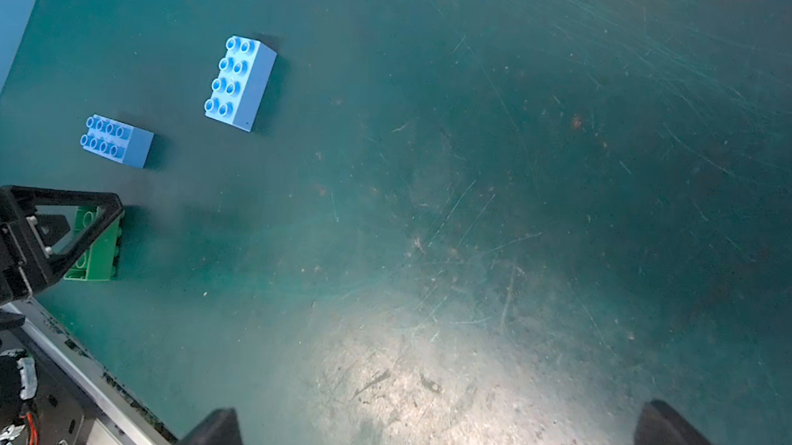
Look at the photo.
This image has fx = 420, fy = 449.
In image terms, the vertical direction the green lego at (93, 267) must move to reach the studded blue brick at (247, 62) is up.
from the camera's view, the green lego at (93, 267) is, relative to the studded blue brick at (247, 62), on the left.
